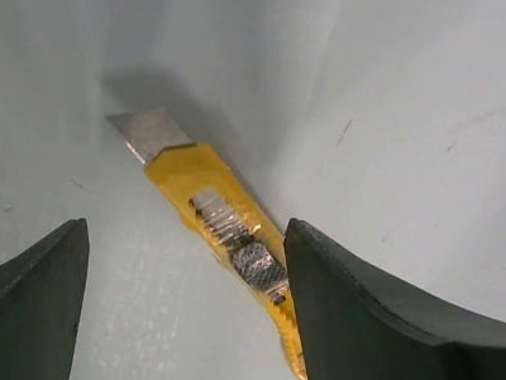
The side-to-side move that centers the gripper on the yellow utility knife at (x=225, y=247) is 1.5 cm to the right.
